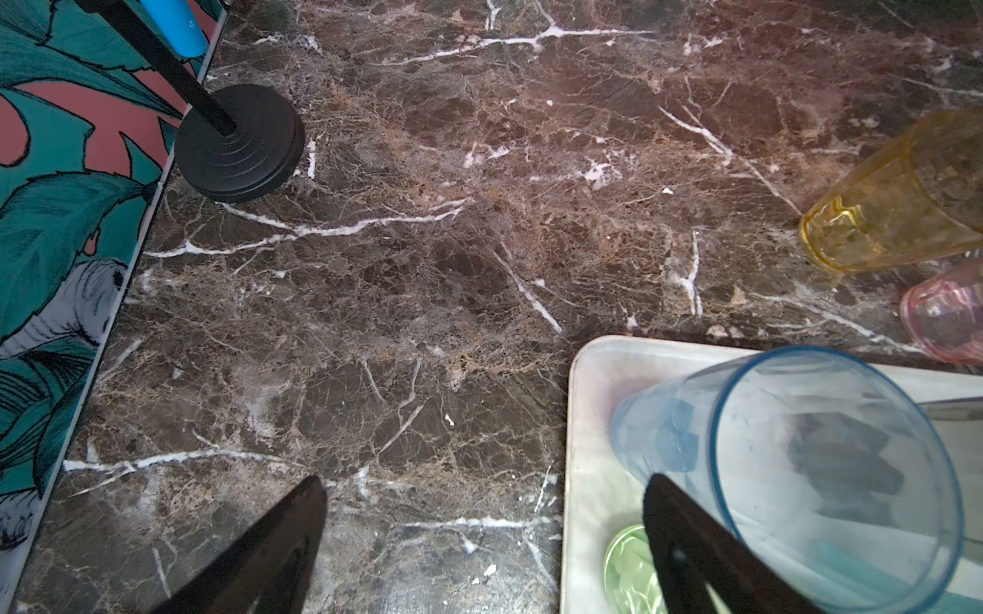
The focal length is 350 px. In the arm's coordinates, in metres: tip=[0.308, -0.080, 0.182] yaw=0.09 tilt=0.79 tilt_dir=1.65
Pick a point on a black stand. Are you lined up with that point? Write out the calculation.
Black stand: at (240, 133)
Where the gripper would land, going straight down: (482, 446)
Offset right in the image ~ -0.214 m
Offset up in the image ~ 0.245 m
Image right, in the arm's axes = (cos(yaw), sin(yaw)) = (cos(0.09), sin(0.09)) = (0.996, 0.090)
Image up, in the arm's axes = (-sin(yaw), cos(yaw)) = (-0.090, 0.996)
Move = offset right * image right + offset up * image up = -0.214 * (0.996, 0.090) + 0.245 * (-0.090, 0.996) = (-0.235, 0.225) m
Target = tip + move = (0.308, -0.080) + (-0.235, 0.225) = (0.073, 0.145) m
Length of the move = sqrt((-0.235)**2 + 0.225**2) = 0.325 m
Lined up (within 0.02 m)? 0.325 >= 0.02, so no
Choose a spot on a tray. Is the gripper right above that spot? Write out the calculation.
Tray: at (619, 365)
Where the gripper would land, going straight down: (482, 446)
Offset right in the image ~ 0.105 m
Offset up in the image ~ 0.054 m
Image right, in the arm's axes = (cos(yaw), sin(yaw)) = (cos(0.09), sin(0.09)) = (0.996, 0.090)
Image up, in the arm's axes = (-sin(yaw), cos(yaw)) = (-0.090, 0.996)
Move = offset right * image right + offset up * image up = 0.105 * (0.996, 0.090) + 0.054 * (-0.090, 0.996) = (0.100, 0.063) m
Target = tip + move = (0.308, -0.080) + (0.100, 0.063) = (0.408, -0.017) m
Length of the move = sqrt(0.100**2 + 0.063**2) = 0.118 m
Lined up (within 0.02 m)? 0.118 >= 0.02, so no
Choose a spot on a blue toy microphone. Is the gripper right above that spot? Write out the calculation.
Blue toy microphone: at (175, 33)
Where the gripper would land, going straight down: (482, 446)
Offset right in the image ~ -0.203 m
Offset up in the image ~ 0.247 m
Image right, in the arm's axes = (cos(yaw), sin(yaw)) = (cos(0.09), sin(0.09)) = (0.996, 0.090)
Image up, in the arm's axes = (-sin(yaw), cos(yaw)) = (-0.090, 0.996)
Move = offset right * image right + offset up * image up = -0.203 * (0.996, 0.090) + 0.247 * (-0.090, 0.996) = (-0.224, 0.228) m
Target = tip + move = (0.308, -0.080) + (-0.224, 0.228) = (0.084, 0.148) m
Length of the move = sqrt((-0.224)**2 + 0.228**2) = 0.320 m
Lined up (within 0.02 m)? 0.320 >= 0.02, so no
